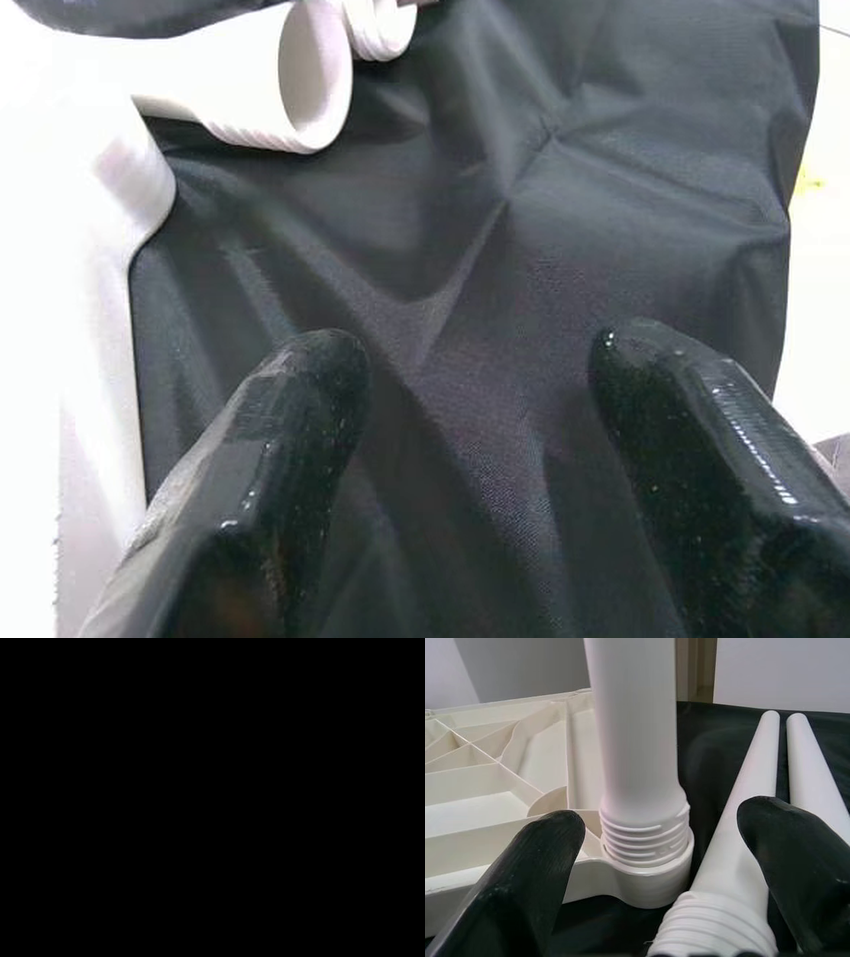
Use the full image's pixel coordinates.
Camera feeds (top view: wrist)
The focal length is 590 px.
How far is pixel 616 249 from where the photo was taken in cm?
15.1

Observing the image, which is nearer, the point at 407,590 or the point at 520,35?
the point at 407,590

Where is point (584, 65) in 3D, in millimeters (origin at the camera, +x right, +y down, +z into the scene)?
(54, -86, 199)

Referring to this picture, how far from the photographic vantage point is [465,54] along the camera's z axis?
0.647 ft

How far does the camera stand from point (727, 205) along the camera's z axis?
0.540 feet

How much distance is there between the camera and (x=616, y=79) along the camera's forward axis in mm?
196

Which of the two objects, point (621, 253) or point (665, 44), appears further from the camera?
point (665, 44)

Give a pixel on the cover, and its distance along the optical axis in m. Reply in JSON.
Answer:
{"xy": [537, 258], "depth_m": 0.149}

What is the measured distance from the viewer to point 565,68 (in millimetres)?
200

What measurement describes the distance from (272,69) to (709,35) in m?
0.154

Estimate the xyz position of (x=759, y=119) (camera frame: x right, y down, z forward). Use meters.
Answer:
(0.107, -0.064, 0.186)

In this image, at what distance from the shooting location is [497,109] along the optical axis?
18.5 centimetres

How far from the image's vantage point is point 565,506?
0.377ft

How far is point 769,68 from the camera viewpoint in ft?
0.646

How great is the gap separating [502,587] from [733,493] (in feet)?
0.195

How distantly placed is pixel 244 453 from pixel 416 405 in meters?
0.068

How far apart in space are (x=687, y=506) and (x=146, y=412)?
0.113 meters

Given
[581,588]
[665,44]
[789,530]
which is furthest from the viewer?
[665,44]
